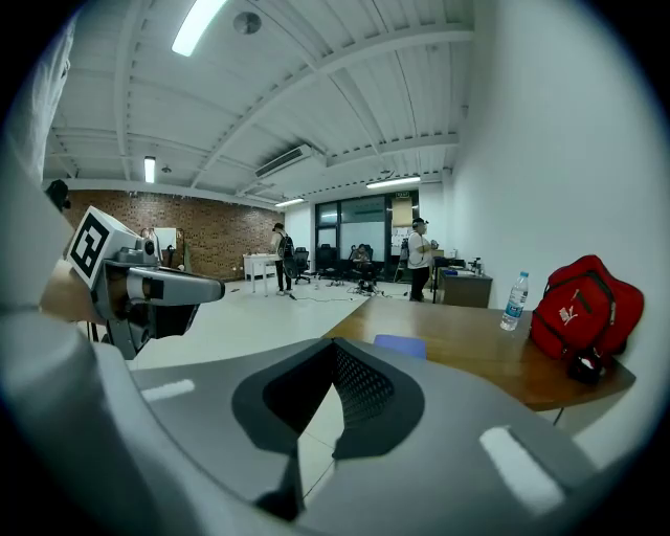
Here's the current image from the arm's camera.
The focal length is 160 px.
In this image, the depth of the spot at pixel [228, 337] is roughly 1.55m.
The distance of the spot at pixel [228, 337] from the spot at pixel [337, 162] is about 3.33m.
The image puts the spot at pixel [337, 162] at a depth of 2.77m.
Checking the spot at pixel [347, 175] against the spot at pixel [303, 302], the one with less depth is the spot at pixel [303, 302].
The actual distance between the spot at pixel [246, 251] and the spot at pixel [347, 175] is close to 3.73m.
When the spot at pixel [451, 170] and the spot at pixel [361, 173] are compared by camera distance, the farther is the spot at pixel [361, 173].
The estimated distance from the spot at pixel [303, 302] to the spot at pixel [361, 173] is 3.24m.
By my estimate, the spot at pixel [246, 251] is 4.61m from the camera.
